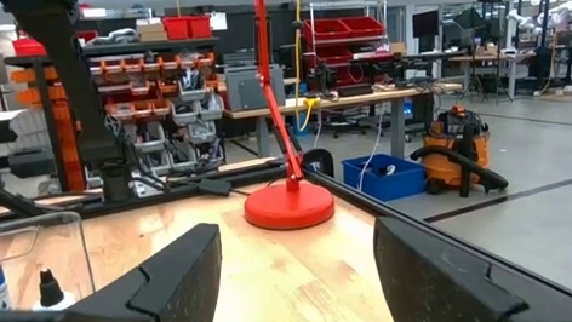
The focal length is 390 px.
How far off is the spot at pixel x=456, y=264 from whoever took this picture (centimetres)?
Roughly 7.7 centimetres from the viewpoint.

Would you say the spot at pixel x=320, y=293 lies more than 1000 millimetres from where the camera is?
no

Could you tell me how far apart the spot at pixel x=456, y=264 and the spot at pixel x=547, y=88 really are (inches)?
Straight line: 257.2 inches.

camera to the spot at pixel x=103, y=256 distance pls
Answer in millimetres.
The depth is 546 millimetres.

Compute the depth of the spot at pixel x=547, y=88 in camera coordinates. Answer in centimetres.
Looks like 550.1 centimetres.

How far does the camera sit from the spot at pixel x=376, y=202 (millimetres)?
Maybe 641 millimetres.

